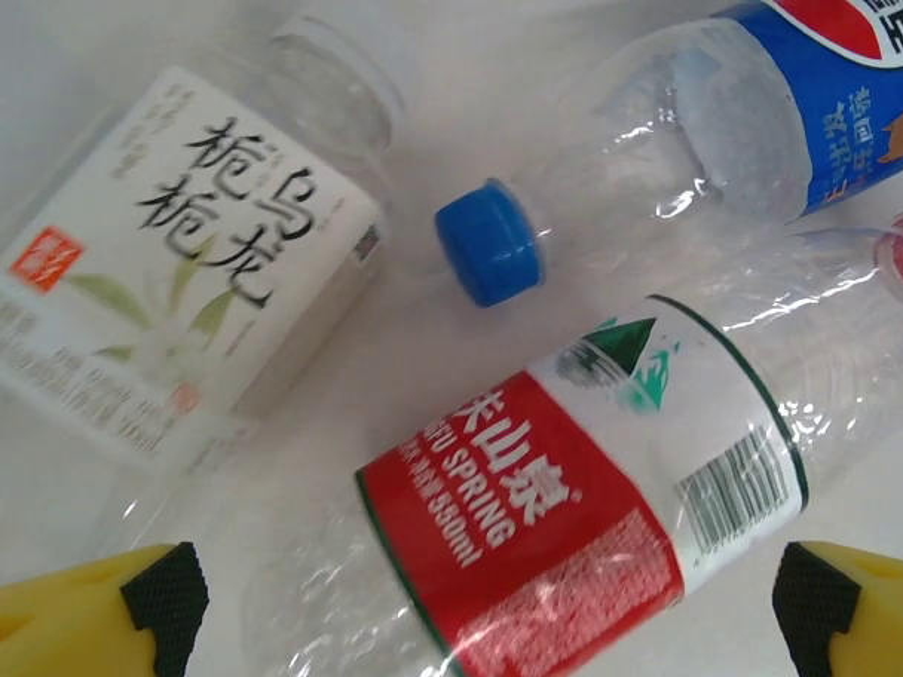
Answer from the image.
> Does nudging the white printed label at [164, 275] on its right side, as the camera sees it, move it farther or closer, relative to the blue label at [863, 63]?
Farther
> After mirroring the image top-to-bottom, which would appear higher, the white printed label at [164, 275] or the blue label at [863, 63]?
The white printed label
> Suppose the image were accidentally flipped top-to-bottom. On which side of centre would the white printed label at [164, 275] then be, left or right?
Left
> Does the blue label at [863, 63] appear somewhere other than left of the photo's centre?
Yes
